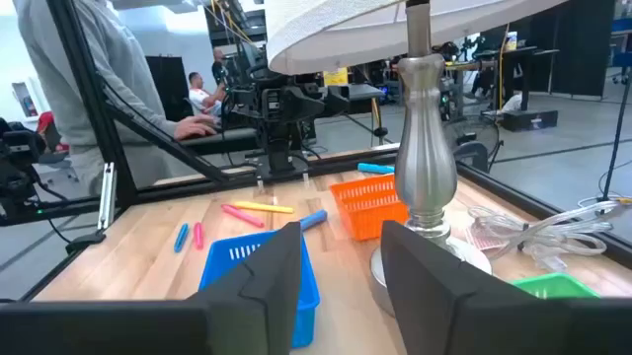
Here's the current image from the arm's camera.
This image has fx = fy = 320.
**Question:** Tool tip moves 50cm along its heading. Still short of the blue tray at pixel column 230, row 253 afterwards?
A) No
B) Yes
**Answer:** A

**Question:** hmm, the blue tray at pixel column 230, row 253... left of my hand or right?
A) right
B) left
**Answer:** B

